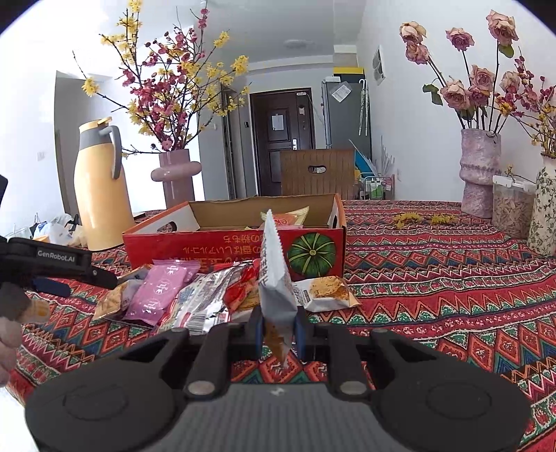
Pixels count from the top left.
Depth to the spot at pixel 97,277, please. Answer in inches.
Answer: 7.9 inches.
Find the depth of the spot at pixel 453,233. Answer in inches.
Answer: 17.3 inches.
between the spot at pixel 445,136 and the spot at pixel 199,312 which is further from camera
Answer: The spot at pixel 445,136.
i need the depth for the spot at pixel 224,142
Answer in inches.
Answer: 134.7 inches.
